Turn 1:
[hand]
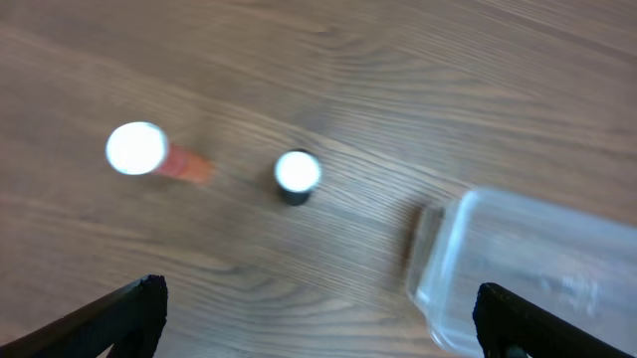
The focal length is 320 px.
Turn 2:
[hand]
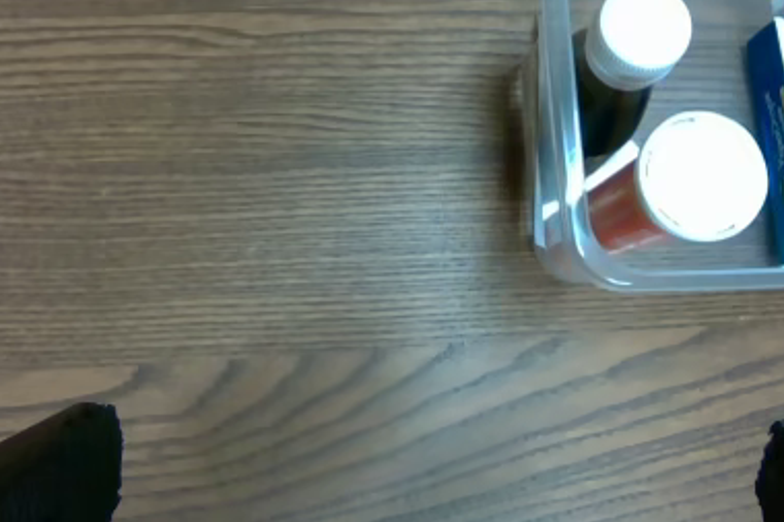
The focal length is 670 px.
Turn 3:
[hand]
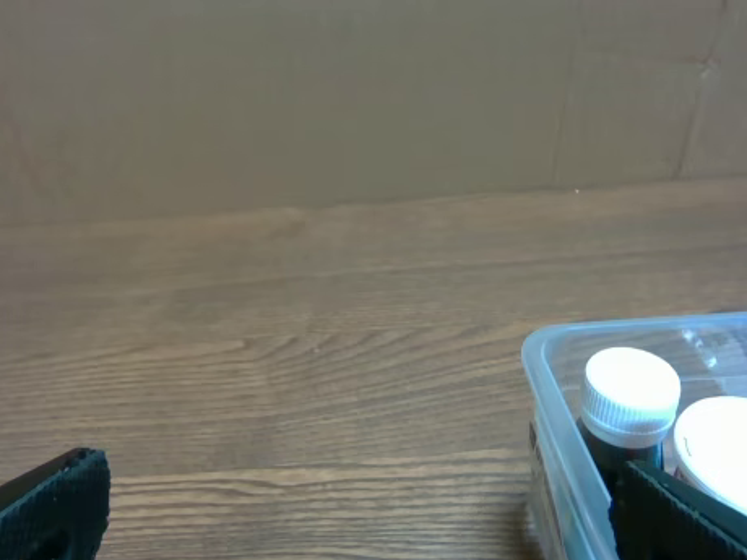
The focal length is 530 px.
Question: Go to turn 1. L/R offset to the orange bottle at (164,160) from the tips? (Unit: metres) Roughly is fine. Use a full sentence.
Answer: With respect to the gripper tips, the lateral displacement of the orange bottle at (164,160) is 0.10 m left.

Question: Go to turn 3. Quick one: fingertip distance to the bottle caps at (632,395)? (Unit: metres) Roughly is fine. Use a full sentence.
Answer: The distance separating the bottle caps at (632,395) from the fingertips is 0.12 m.

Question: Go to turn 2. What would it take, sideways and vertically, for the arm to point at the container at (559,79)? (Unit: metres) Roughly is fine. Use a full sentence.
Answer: For the TCP to aim directly at the container at (559,79), the required in-plane correction is 0.04 m right and 0.01 m up.

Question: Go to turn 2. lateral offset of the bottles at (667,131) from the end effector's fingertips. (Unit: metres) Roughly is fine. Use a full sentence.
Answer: In the left-right direction, the bottles at (667,131) are displaced from the claw by 0.06 m right.

